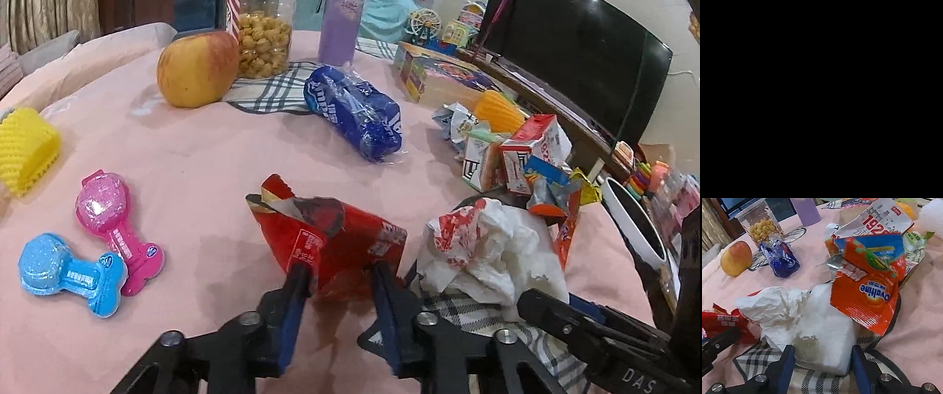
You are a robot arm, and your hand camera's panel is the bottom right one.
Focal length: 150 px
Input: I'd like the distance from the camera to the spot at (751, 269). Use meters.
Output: roughly 0.329 m
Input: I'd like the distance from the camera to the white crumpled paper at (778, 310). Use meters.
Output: roughly 0.131 m
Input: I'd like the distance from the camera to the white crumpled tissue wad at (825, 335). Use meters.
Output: roughly 0.108 m
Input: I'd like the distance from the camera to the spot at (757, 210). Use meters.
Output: roughly 0.374 m
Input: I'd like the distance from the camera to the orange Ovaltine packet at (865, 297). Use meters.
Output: roughly 0.119 m
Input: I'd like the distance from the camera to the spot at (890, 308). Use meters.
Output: roughly 0.115 m
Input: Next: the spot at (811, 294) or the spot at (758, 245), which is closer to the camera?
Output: the spot at (811, 294)
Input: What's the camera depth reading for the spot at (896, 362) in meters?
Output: roughly 0.097 m
